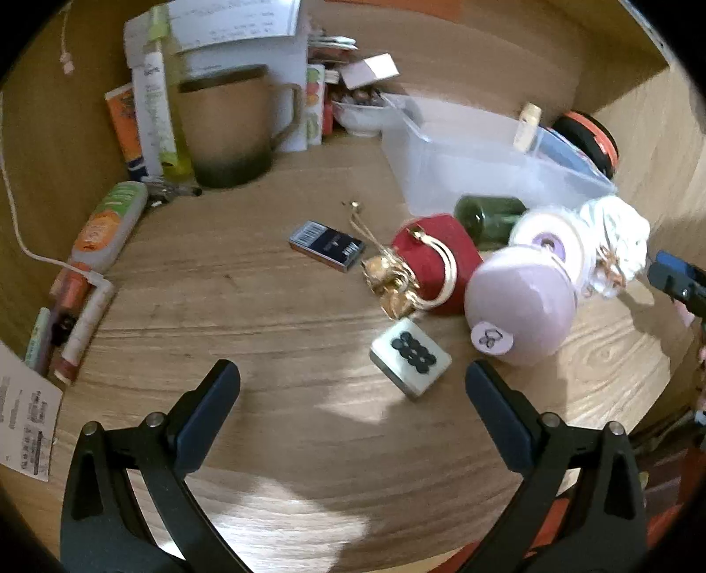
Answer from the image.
Checking: how far is the dark card box near (327, 246) from my camera right now?
A) 0.120 metres
B) 0.080 metres
C) 0.179 metres
D) 0.053 metres
C
Camera-to-red pouch near (435, 260) range?
A) 0.147 metres
B) 0.094 metres
C) 0.230 metres
A
how far away is the green bottle near (490, 216) from the camera in this shot
A) 0.169 metres
B) 0.099 metres
A
Is the white mahjong tile near (411, 359) nearer the camera than the gold trinket near (391, 282) is?
A) Yes
B) No
A
What's the depth of the lilac round case near (519, 304) in this frame?
A) 0.067 metres
B) 0.105 metres
B
I'd like to know which is nearer the camera: the spot at pixel (521, 107) or the brown mug near (232, 128).
A) the brown mug near (232, 128)
B) the spot at pixel (521, 107)
A
How far into the scene is the spot at pixel (420, 124), counting from the camera?
A) 0.475 metres
B) 0.292 metres
B
From the camera's point of view, which is nearer: the spot at pixel (223, 433) or the spot at pixel (315, 316)?
A) the spot at pixel (315, 316)
B) the spot at pixel (223, 433)
B
